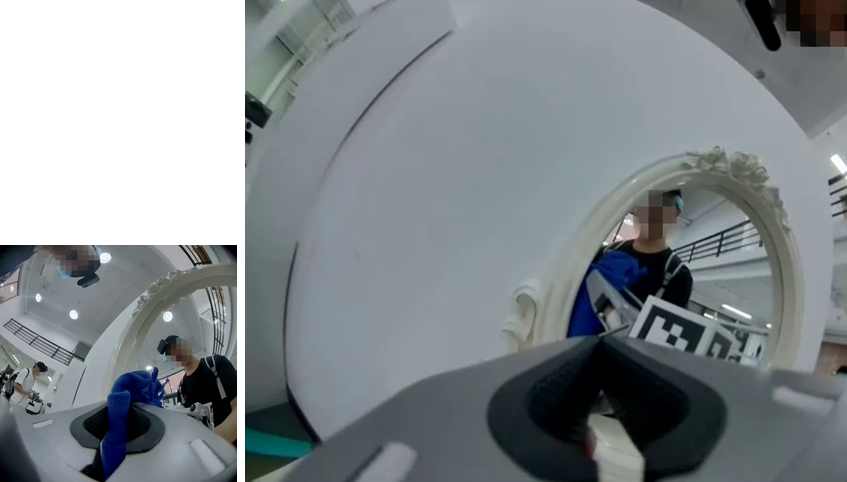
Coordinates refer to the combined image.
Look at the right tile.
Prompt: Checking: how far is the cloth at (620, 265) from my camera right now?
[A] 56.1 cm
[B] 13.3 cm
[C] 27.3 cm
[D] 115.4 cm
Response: [C]

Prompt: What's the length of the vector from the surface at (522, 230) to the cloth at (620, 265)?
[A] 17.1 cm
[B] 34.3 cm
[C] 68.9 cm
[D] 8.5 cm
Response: [A]

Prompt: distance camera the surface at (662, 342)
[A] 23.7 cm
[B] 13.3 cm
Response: [B]

